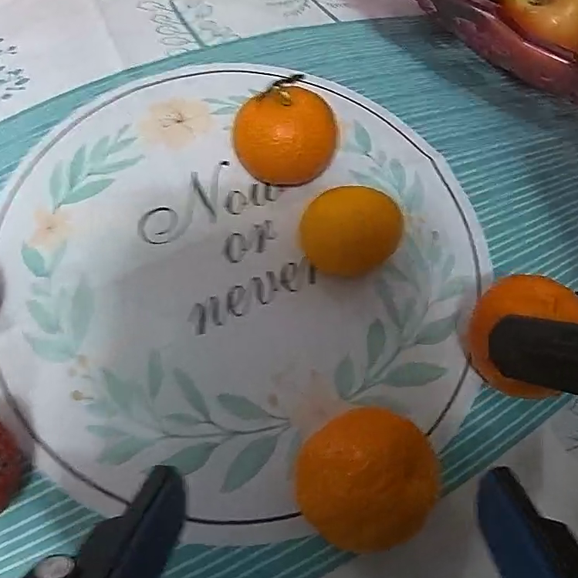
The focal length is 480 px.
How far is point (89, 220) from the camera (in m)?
0.158
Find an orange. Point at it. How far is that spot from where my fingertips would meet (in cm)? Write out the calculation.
Where the fingertips would meet: at (324, 474), depth ≈ 13.1 cm
Orange: at (368, 470), depth ≈ 11.5 cm
Ahead = object depth − fingertip depth = 11.5 − 13.1 = -1.6 cm
Right of the fingertips ≈ 1.1 cm
Down from the fingertips ≈ -0.5 cm
Distance = √(ahead² + right² + down²) = √((-1.6)² + 1.1² + (-0.5)²) = 2.0 cm
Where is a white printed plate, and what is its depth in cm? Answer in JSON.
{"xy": [167, 324], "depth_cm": 15.1}
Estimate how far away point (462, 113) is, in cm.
21.4
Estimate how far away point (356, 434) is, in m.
0.120
